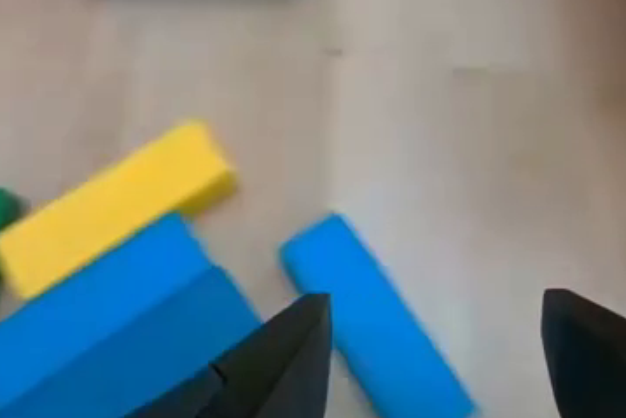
If you swept your gaze across the photo from one side edge to the other, which edge, right or left, should you start from to reach the yellow bar as late as possible?
=> right
Is the yellow bar lost if only the left half of the frame is kept?
=> no
